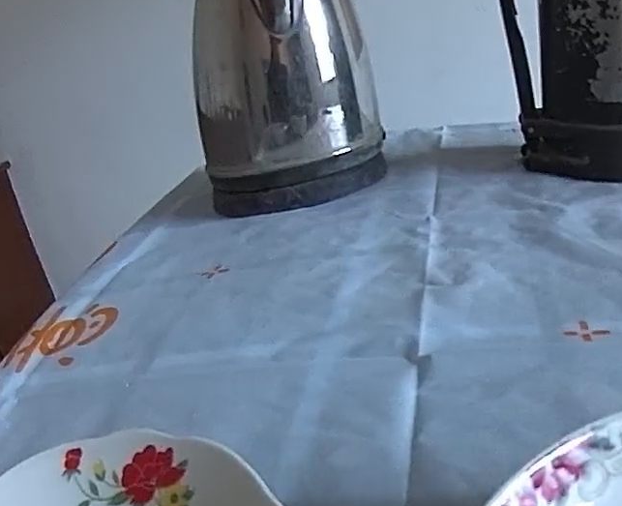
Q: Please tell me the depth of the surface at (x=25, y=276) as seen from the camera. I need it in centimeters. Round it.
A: 220
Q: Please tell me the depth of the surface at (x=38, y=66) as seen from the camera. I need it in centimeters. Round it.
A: 194
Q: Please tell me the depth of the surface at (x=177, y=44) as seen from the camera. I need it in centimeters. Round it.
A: 181
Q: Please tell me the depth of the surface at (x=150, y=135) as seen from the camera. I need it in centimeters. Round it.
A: 197
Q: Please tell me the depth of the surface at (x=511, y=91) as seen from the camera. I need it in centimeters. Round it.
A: 162
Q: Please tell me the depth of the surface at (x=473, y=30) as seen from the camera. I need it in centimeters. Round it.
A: 158
